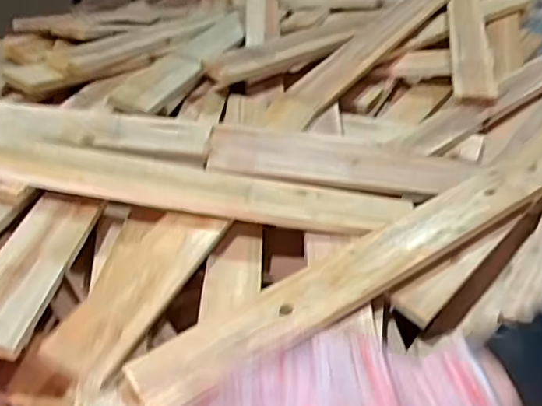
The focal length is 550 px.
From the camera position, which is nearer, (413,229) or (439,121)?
(413,229)

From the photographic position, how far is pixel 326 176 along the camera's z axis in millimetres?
631

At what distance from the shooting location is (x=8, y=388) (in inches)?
19.39

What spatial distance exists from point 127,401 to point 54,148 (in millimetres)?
278

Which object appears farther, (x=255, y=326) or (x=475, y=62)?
(x=475, y=62)

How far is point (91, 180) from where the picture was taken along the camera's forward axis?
0.554 metres

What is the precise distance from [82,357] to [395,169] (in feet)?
1.347

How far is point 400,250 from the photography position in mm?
556

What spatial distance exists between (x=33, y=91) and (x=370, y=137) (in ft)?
1.503

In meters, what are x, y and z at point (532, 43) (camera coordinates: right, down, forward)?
(0.504, -0.307, 1.066)

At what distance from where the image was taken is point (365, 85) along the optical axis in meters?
0.918

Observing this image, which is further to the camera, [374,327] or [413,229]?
[413,229]

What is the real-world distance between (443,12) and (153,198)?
2.452 ft

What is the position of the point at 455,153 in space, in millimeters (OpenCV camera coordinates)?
(253, -68, 754)

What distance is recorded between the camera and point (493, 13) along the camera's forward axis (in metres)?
1.083

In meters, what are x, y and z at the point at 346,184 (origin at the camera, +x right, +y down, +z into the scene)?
(0.087, -0.021, 0.636)

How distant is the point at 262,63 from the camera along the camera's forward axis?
0.824m

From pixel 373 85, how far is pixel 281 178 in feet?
1.232

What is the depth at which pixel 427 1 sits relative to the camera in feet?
3.407

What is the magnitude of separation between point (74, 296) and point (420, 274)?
349mm

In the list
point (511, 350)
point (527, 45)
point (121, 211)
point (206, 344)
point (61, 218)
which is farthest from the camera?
point (527, 45)

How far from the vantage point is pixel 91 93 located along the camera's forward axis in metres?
0.739

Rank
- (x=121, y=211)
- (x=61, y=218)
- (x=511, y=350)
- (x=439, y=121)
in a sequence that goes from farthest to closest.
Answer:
1. (x=439, y=121)
2. (x=121, y=211)
3. (x=61, y=218)
4. (x=511, y=350)
